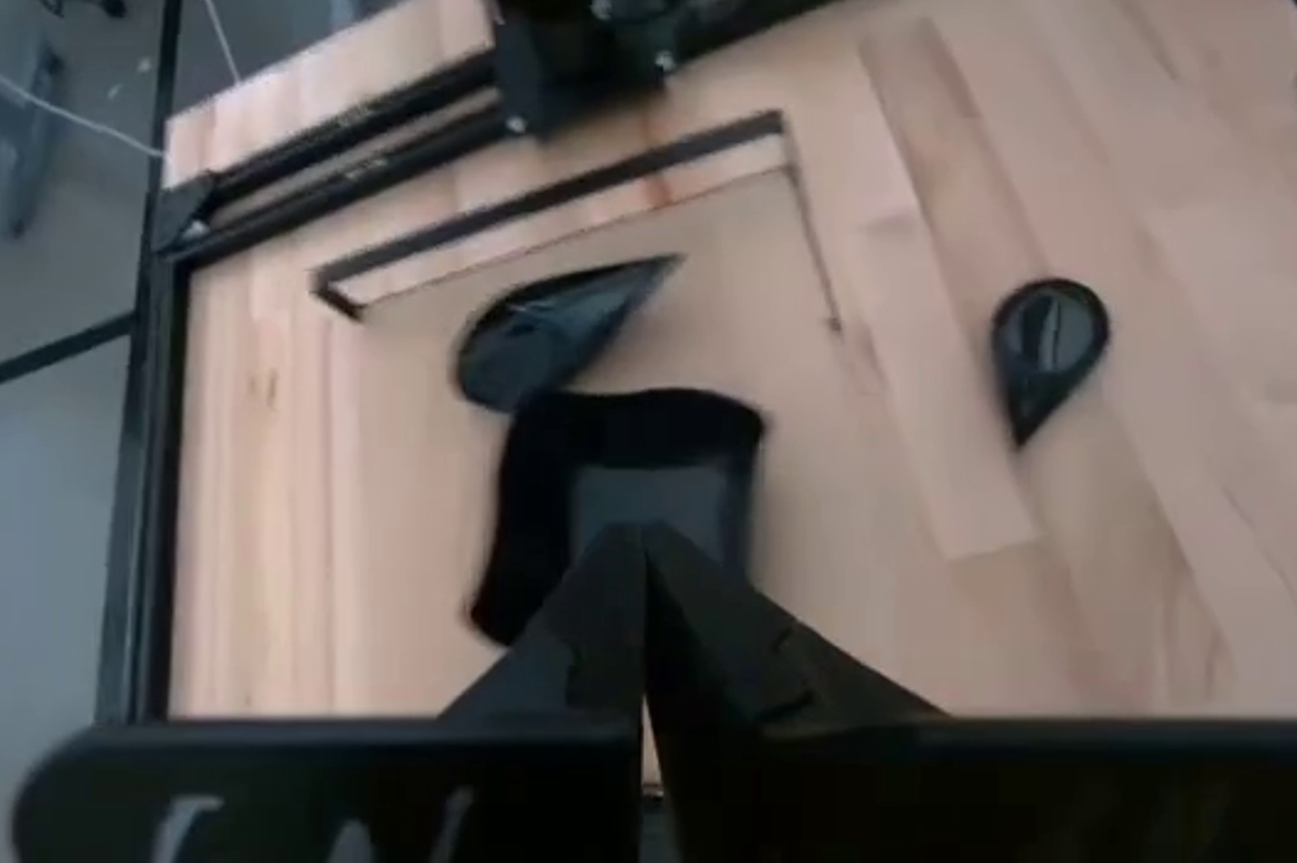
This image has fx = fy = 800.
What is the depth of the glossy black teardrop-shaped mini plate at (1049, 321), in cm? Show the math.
Actual span ≈ 6.1 cm
Edges: (1001, 386), (1091, 291)
Span in pixels = sqrt((1091 - 1001)^2 + (386 - 291)^2) = 131 px
Depth = focal length * actual span / span in pixels = 800 * 6.1 / 131 = 37.3 cm
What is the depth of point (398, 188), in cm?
59.7
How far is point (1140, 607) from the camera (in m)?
0.342
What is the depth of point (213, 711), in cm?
50.2
